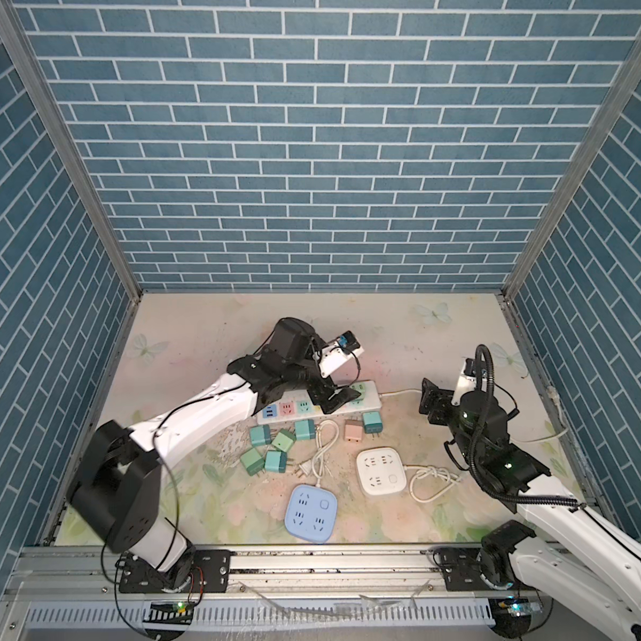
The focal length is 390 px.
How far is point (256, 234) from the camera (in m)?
1.11
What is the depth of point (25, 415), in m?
0.78
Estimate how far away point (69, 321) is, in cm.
93.5
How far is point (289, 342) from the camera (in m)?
0.64
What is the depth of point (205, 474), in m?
0.88
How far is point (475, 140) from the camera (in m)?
0.91
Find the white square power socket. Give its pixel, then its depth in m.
(381, 469), 0.857 m
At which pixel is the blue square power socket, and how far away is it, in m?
(310, 514), 0.796 m
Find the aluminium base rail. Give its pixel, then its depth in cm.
(286, 588), 74.5 cm
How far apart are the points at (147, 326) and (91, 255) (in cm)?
24.6
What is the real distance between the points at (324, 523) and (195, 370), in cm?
50.8
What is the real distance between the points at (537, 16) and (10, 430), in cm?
125.5
